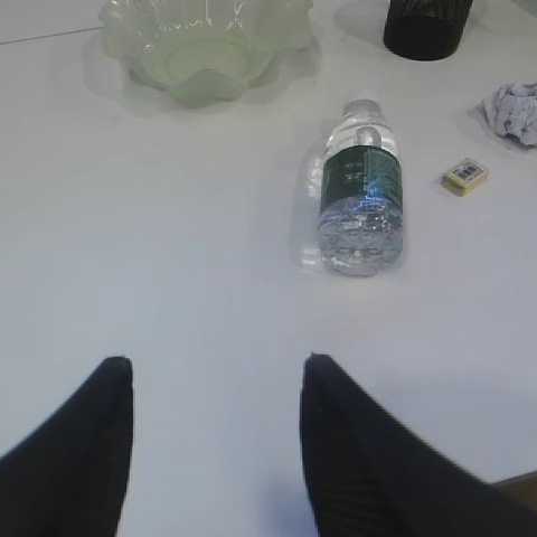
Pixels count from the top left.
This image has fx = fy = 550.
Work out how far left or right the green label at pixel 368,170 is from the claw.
Looks like 11.3 centimeters right.
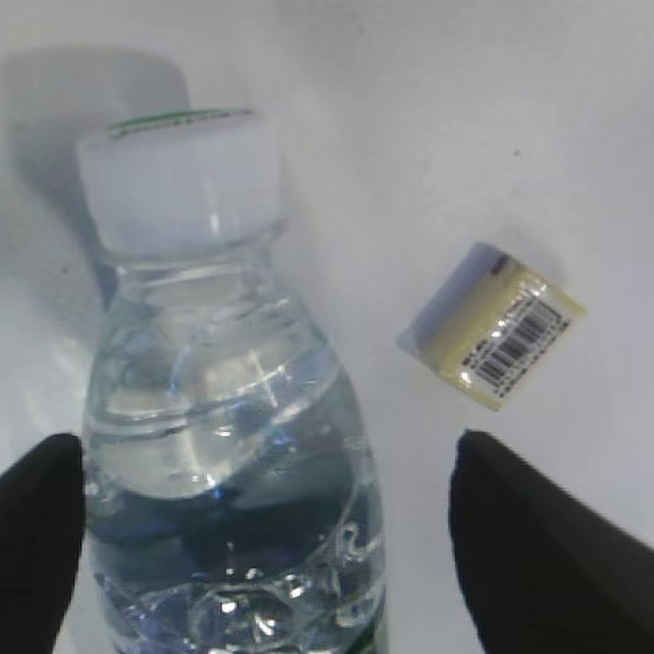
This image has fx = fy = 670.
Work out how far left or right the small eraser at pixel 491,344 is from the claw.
Looks like 5.1 centimeters right.
